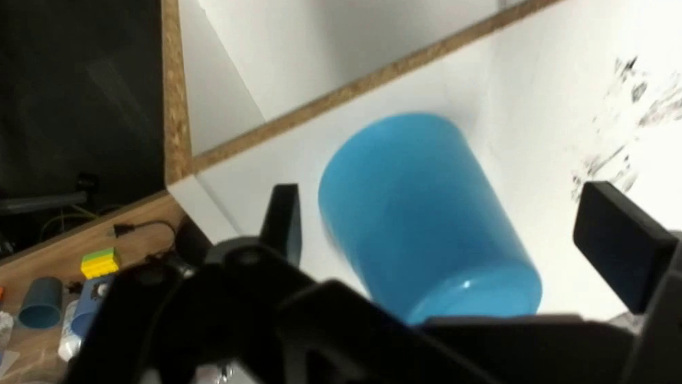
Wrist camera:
depth reading for the spot at (76, 295) = 38.2 in
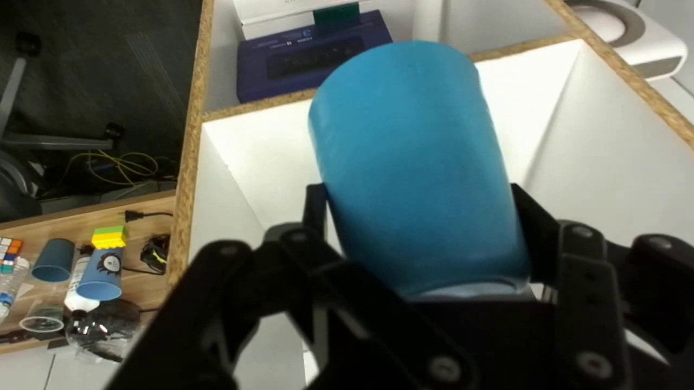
depth reading for the spot at (78, 115) = 44.6 in
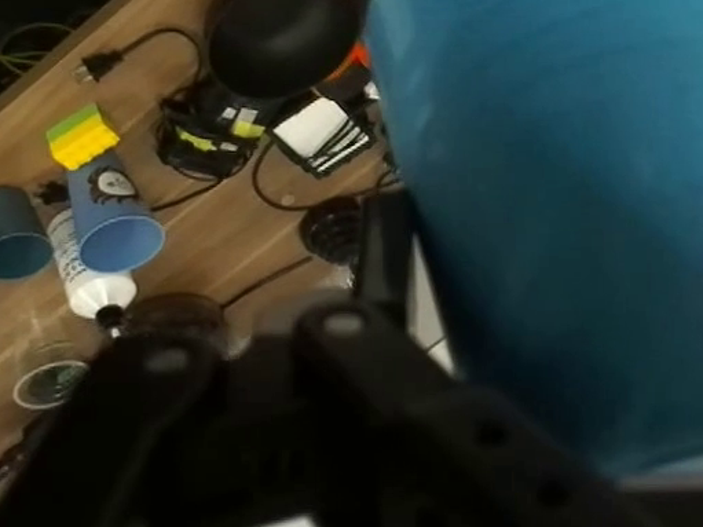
depth reading for the spot at (687, 381) = 4.6 in
